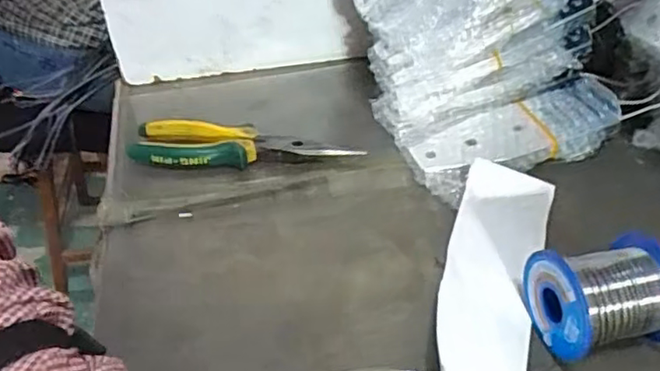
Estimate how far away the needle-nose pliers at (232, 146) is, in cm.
53.3
